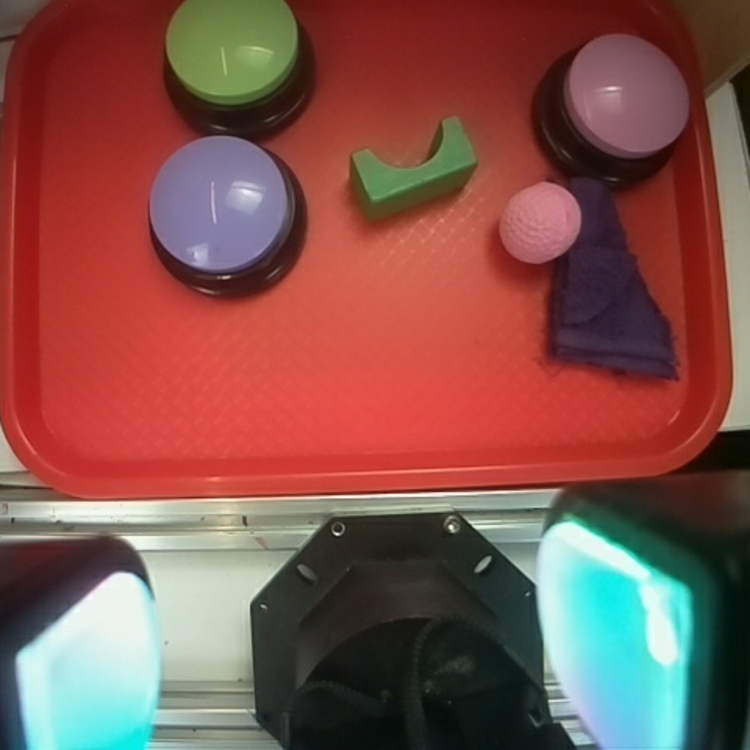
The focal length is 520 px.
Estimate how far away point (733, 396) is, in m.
0.304
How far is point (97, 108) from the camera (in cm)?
29.8
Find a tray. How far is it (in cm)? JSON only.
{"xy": [347, 455], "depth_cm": 29.4}
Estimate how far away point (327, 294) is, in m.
0.295
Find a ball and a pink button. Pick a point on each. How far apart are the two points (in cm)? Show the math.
Ball: pixel (539, 222), depth ≈ 26.2 cm
Pink button: pixel (622, 96), depth ≈ 26.1 cm
Offset across the image ≈ 8.4 cm
Depth offset = 26.2 - 26.1 = 0.1 cm
Distance = √(offset across the image² + depth offset²) = √(8.4² + 0.1²) = 8.4 cm
